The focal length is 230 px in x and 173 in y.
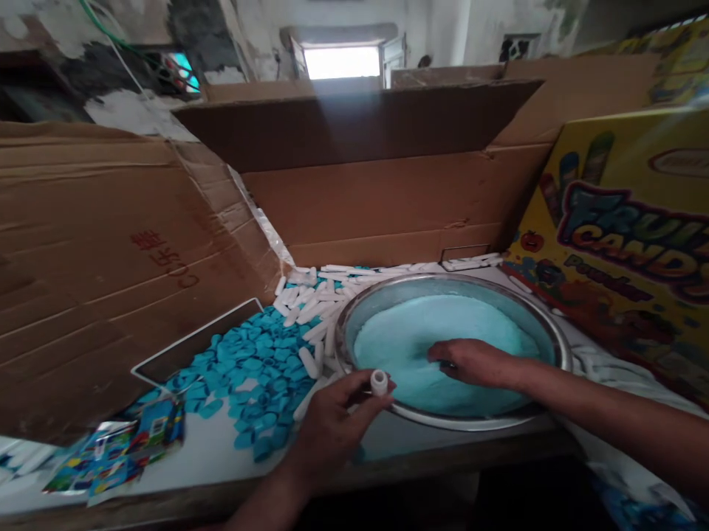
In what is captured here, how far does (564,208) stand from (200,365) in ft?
2.73

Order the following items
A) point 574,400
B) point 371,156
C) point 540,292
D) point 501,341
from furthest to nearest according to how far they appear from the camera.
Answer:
point 371,156 → point 540,292 → point 501,341 → point 574,400

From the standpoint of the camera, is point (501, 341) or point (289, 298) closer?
point (501, 341)

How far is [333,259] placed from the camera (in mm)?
687

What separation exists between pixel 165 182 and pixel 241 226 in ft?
0.59

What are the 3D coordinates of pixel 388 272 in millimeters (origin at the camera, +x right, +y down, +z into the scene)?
(103, 30, 687)

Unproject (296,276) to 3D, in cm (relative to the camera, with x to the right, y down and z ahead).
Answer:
(-15.8, 4.1, 66.4)

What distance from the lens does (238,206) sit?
565 mm

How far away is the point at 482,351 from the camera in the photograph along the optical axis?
0.29 metres

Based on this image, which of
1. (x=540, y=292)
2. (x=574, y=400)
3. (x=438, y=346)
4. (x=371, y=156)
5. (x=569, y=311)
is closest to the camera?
(x=574, y=400)

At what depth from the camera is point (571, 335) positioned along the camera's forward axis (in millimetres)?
456

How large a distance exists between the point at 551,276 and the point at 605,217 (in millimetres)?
194

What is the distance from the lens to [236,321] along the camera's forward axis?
54.3cm

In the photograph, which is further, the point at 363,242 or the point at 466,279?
the point at 363,242

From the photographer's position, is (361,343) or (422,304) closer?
(361,343)

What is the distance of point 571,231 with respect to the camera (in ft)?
1.40

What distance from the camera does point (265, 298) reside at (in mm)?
596

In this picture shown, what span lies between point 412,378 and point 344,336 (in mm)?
142

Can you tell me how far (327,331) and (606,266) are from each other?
1.790 ft

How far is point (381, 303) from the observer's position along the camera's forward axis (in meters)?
0.54

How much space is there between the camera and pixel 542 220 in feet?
1.60

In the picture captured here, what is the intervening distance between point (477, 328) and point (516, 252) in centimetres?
33.2

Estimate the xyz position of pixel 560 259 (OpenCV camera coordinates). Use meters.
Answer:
(0.439, -0.016, 0.460)
